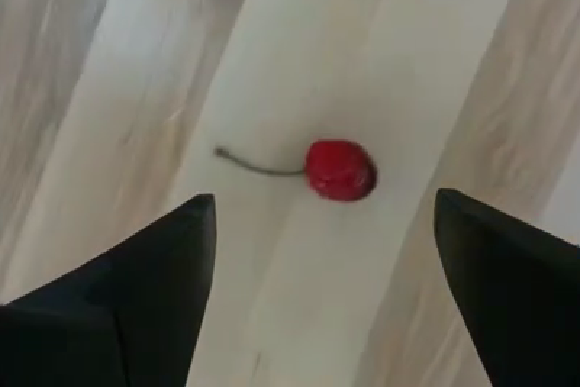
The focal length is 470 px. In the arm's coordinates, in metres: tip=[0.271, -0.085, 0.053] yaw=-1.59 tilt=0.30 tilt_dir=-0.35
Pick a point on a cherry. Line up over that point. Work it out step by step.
Cherry: pixel (340, 168)
Spot straight below the gripper: (291, 172)
Offset right in the image ~ 0.015 m
Offset up in the image ~ 0.003 m
Image right, in the arm's axes = (cos(yaw), sin(yaw)) = (cos(-1.59), sin(-1.59)) = (-0.019, -1.000)
Image up, in the arm's axes = (-sin(yaw), cos(yaw)) = (1.000, -0.019)
Move = offset right * image right + offset up * image up = 0.015 * (-0.019, -1.000) + 0.003 * (1.000, -0.019) = (0.003, -0.015) m
Goal = tip + move = (0.271, -0.085) + (0.003, -0.015) = (0.274, -0.100) m
Length of the move = sqrt(0.003**2 + (-0.015)**2) = 0.015 m
Lined up before moving (within 0.02 m)? 0.015 < 0.02, so yes
